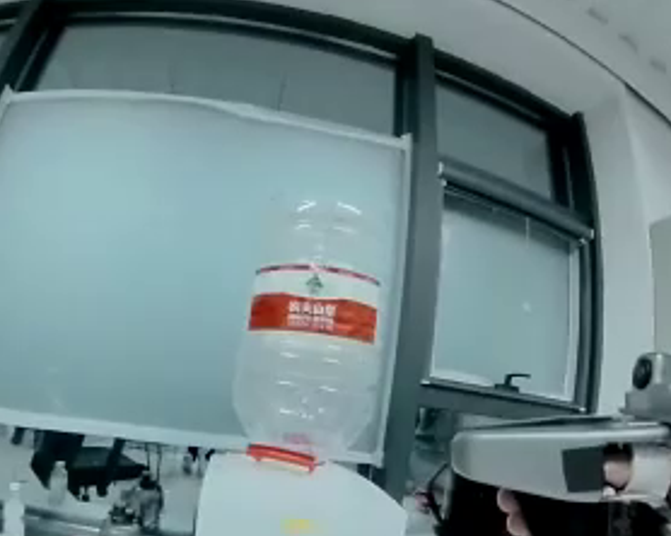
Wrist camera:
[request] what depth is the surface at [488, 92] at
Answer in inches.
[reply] 71.2
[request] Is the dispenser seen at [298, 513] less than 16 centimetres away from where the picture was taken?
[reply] no
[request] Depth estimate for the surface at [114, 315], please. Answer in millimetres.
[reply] 994
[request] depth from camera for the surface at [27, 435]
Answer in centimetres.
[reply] 82.5
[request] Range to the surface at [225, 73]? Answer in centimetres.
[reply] 145.4
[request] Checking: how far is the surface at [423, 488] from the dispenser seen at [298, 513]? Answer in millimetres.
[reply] 1009
